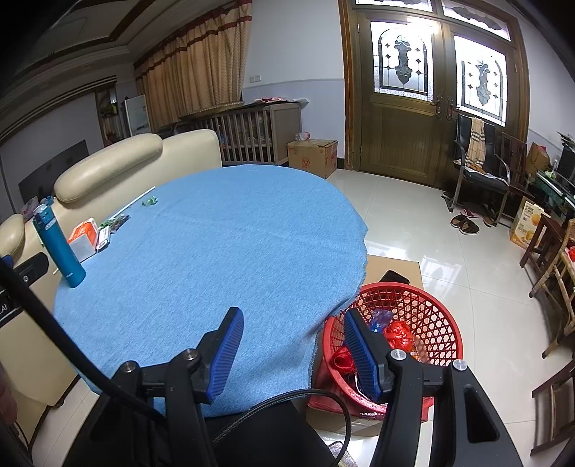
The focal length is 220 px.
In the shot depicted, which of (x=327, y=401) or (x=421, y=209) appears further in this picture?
(x=421, y=209)

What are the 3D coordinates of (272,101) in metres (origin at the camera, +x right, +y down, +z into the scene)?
(-0.183, -1.513, 1.833)

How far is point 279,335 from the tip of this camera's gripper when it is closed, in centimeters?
15.7

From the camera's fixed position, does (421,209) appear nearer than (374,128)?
Yes

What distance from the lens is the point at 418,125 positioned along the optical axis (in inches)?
71.89

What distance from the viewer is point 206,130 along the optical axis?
40.28 inches

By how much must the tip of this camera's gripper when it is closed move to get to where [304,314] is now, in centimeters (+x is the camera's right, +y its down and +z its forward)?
(1.8, 4.7, 16.3)

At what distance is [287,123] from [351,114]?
732 millimetres

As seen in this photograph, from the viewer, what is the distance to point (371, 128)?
2.11m

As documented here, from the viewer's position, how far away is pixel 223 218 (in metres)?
0.51

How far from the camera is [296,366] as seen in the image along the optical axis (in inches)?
10.88

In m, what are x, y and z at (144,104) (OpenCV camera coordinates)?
(-2.945, -2.988, 2.948)

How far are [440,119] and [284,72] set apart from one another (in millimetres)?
1879

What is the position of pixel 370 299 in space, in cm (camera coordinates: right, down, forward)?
(15.2, 8.9, 40.0)

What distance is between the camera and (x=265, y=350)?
25.2cm

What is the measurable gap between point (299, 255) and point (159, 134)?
442.5 centimetres

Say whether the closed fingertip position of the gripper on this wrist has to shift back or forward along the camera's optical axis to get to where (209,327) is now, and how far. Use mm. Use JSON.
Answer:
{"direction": "forward", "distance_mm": 151}

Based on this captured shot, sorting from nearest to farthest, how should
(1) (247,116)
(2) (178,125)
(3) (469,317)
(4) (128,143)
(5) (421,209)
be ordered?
(4) (128,143), (3) (469,317), (5) (421,209), (1) (247,116), (2) (178,125)

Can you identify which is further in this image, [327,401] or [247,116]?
[247,116]

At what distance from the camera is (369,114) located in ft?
6.63

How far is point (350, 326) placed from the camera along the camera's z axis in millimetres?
103

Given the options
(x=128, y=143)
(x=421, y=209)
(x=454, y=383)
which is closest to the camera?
(x=454, y=383)

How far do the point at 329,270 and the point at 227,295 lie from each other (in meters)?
0.17

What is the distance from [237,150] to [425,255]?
7.128 ft

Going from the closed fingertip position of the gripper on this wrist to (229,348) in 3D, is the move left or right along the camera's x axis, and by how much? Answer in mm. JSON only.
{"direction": "left", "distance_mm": 28}

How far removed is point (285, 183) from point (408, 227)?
1284mm

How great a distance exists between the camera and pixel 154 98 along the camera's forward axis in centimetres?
284.8
